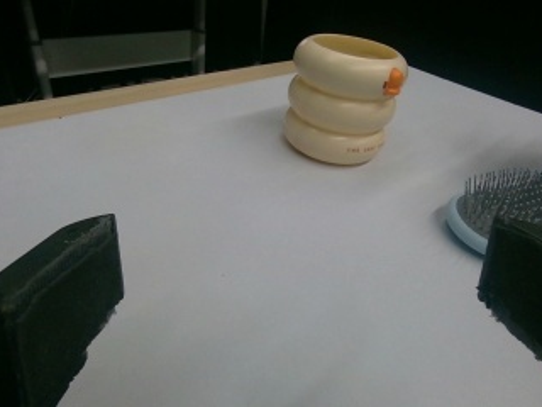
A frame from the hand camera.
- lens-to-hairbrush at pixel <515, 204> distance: 0.27 m
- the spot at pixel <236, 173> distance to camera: 0.32 m
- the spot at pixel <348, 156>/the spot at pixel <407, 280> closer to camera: the spot at pixel <407, 280>
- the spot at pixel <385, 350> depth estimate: 0.20 m
